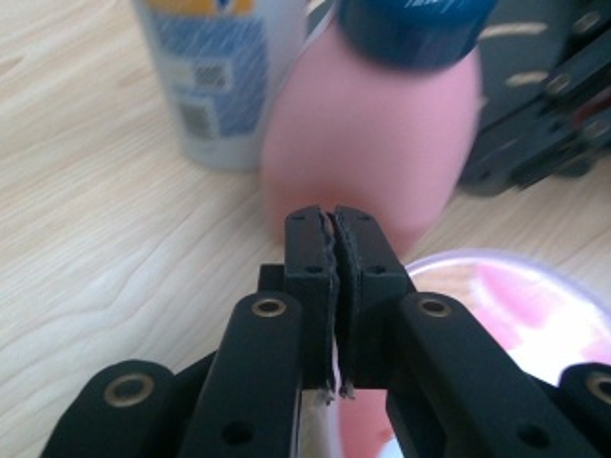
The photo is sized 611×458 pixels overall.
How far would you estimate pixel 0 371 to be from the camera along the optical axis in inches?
6.70

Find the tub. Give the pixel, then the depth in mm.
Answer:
(543, 334), 124 mm

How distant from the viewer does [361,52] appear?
0.104m

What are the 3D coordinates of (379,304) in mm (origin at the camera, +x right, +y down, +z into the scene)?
(14, 14, 80)

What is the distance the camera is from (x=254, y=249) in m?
0.200

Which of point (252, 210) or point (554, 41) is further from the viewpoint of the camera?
point (554, 41)

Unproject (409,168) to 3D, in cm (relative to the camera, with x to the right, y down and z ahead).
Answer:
(3.0, -1.7, 12.1)

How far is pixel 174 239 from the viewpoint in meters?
0.199

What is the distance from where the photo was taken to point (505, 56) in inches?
10.22

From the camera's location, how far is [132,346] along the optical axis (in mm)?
178

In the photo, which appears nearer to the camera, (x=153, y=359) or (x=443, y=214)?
(x=153, y=359)

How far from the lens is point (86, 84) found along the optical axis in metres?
0.231

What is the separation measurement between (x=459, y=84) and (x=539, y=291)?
68 mm

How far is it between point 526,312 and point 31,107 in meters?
0.255

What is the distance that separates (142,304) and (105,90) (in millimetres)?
127

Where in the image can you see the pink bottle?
(380, 134)

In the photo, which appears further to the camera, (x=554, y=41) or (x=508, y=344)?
(x=554, y=41)

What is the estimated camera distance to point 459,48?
99mm
